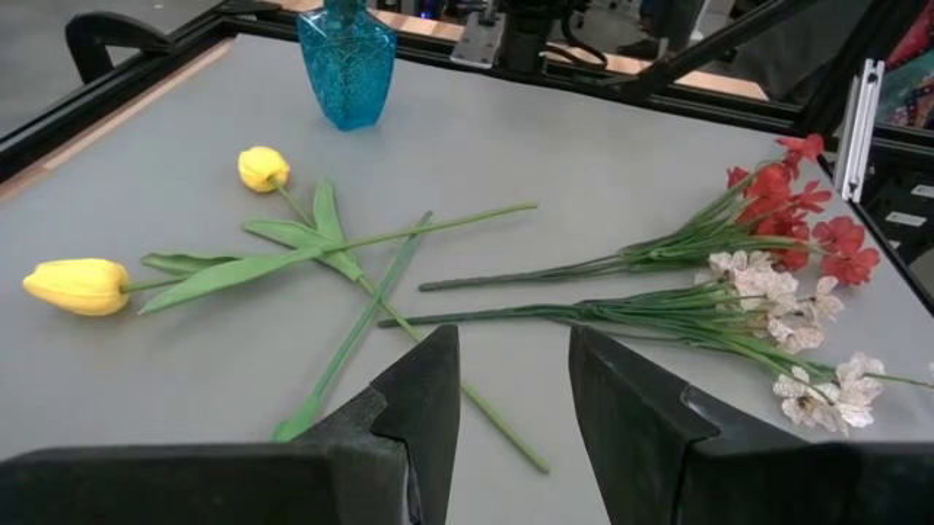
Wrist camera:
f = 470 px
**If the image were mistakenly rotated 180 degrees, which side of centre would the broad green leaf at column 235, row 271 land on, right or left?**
right

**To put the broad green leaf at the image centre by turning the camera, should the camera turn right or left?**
left

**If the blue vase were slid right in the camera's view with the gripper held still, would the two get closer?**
yes

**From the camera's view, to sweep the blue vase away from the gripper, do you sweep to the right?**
no

